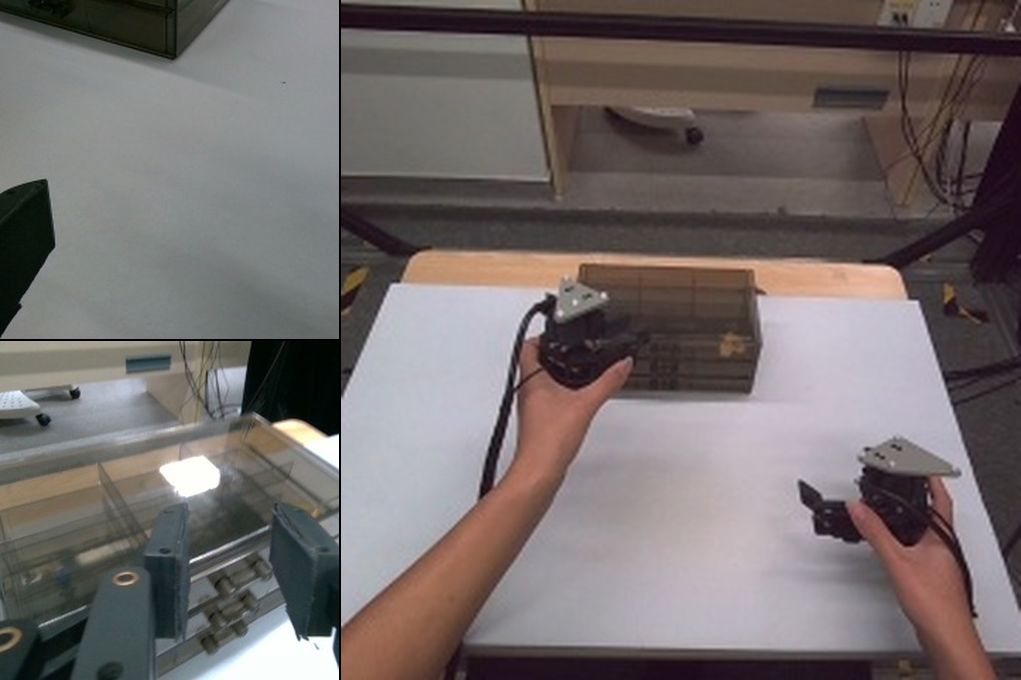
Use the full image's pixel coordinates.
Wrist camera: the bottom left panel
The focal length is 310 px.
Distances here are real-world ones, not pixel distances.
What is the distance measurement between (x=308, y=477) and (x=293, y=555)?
0.168 metres

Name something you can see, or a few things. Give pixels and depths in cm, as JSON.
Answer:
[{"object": "drawer knobs", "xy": [223, 587], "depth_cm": 15.9}]

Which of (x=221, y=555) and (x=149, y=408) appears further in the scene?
(x=149, y=408)

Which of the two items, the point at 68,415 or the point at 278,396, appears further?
the point at 68,415

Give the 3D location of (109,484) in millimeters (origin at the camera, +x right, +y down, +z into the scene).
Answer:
(-44, -19, 234)

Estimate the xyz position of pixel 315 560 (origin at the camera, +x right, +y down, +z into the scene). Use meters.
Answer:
(0.035, 0.012, 0.070)

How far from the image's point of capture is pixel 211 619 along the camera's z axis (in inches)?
7.18

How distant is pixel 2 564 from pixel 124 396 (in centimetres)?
188.4

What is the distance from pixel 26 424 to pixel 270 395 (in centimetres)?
117.6

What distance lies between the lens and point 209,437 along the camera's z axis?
0.263m

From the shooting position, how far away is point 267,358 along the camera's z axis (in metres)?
1.179

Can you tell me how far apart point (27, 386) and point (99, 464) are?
1.160m

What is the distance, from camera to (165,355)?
52.49 inches

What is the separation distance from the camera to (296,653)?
0.220 metres

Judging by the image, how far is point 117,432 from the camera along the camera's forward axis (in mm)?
1582

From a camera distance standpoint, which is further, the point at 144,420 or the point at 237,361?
the point at 144,420

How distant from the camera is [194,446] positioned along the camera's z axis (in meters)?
0.259

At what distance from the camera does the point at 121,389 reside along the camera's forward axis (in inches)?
76.78
